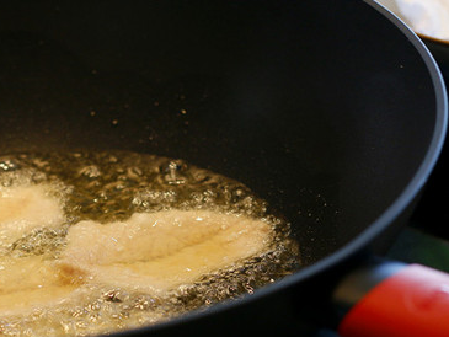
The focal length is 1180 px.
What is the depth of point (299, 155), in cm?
46.2
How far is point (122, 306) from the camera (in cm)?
41.5
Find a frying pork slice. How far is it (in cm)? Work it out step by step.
Position in the image: (162, 247)
Endpoints: (59, 260), (271, 235)
Size in pixels = sqrt((271 - 59)^2 + (260 - 235)^2) = 213 px
Real size: about 8.0 cm
Distance = focal length * real size / size in pixels = 1180 * 8.0 / 213 = 44.3 cm
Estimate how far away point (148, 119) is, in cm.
50.4
